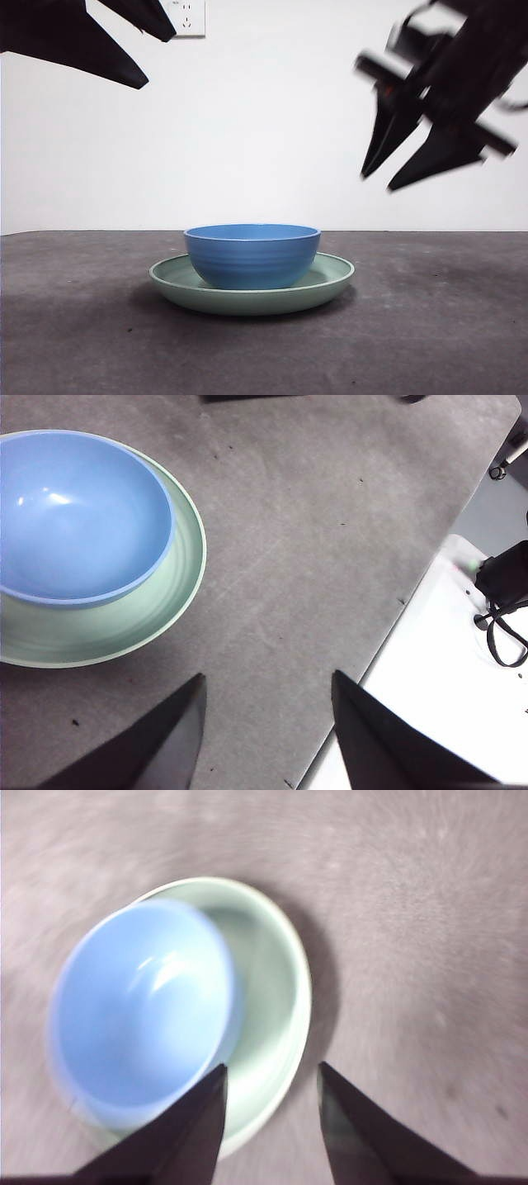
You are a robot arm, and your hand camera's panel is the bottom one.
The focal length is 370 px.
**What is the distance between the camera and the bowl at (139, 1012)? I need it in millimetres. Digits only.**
281

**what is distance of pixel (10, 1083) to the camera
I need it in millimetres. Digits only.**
337

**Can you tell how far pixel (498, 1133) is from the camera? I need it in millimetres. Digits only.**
189

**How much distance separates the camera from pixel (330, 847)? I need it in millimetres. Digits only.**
271

